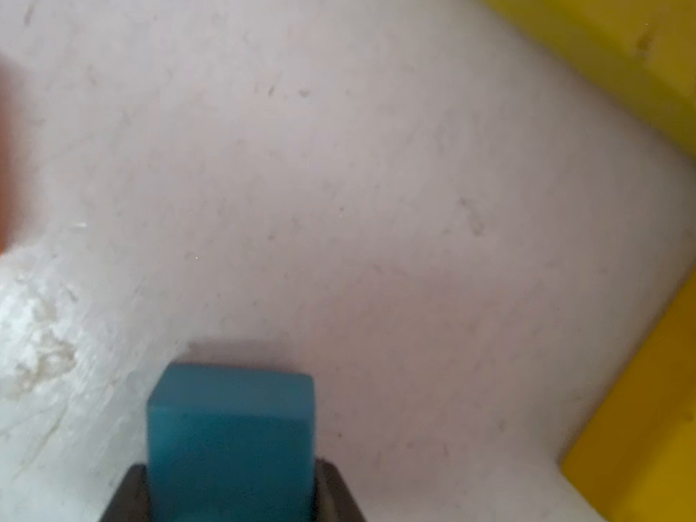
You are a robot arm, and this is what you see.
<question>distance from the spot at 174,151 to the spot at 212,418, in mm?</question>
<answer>Estimated: 43mm.</answer>
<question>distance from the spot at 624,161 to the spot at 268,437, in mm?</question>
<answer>Estimated: 82mm.</answer>
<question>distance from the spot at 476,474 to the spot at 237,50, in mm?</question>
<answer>Estimated: 96mm.</answer>
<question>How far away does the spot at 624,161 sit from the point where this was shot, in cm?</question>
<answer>Approximately 10.4cm.</answer>
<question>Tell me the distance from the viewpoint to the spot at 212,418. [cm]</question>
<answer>The camera is 7.8cm from the spot at 212,418.</answer>
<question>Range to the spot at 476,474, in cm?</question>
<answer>Roughly 11.6cm from the viewpoint.</answer>
